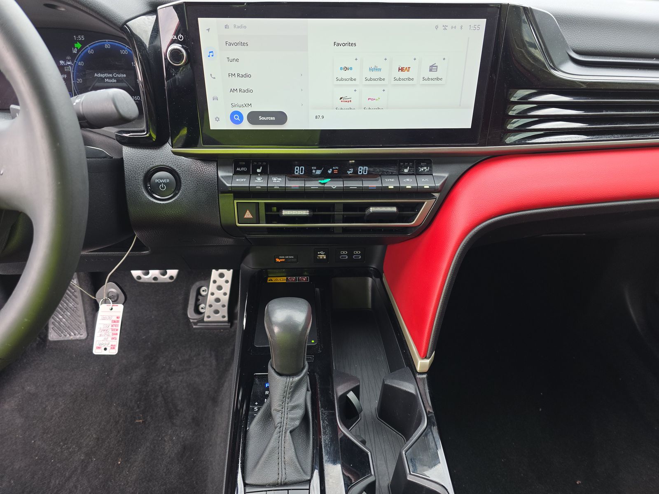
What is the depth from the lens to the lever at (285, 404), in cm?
42.0
